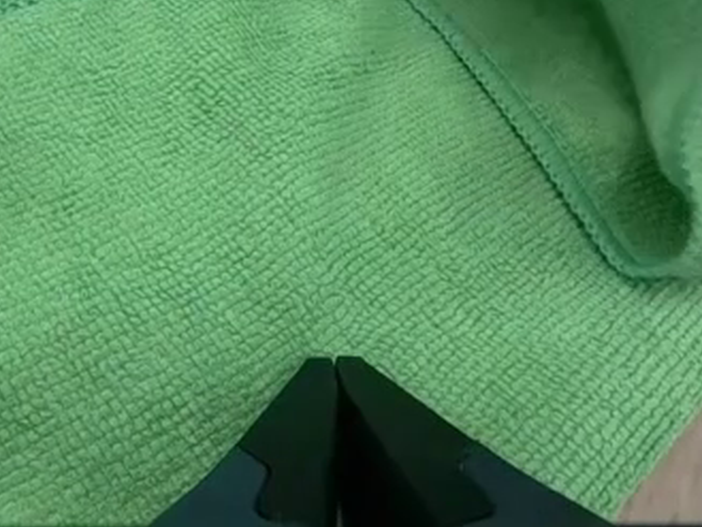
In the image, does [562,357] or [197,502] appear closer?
[197,502]

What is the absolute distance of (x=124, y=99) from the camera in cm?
12.4

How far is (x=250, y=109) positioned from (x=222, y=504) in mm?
87

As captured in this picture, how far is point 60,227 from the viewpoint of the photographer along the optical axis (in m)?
0.107

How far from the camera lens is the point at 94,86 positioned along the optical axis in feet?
0.406

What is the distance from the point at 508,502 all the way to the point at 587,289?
7.9 centimetres

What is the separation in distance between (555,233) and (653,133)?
1.28 inches

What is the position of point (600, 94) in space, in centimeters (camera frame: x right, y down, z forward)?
(5.4, -3.7, 16.1)

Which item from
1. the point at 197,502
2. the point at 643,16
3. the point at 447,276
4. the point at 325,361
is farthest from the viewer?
the point at 643,16

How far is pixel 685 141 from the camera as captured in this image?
0.146 meters

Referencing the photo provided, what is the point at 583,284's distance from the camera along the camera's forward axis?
135mm

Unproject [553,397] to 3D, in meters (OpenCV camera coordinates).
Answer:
(0.033, 0.023, 0.120)

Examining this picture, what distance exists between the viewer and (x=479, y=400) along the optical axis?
0.381ft

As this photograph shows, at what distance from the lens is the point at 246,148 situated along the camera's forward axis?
0.415 ft

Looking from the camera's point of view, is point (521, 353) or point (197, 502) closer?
point (197, 502)

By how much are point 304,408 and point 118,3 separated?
0.096 meters

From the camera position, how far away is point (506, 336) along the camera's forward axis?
0.124 metres

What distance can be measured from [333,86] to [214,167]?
1.31 inches

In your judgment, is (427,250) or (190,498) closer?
(190,498)

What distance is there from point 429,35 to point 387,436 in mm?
107

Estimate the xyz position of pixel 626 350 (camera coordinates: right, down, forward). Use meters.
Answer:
(0.048, 0.016, 0.129)

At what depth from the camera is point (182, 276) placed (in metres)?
0.110

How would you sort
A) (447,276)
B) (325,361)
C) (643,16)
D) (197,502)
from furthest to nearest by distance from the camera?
(643,16) > (447,276) > (325,361) > (197,502)
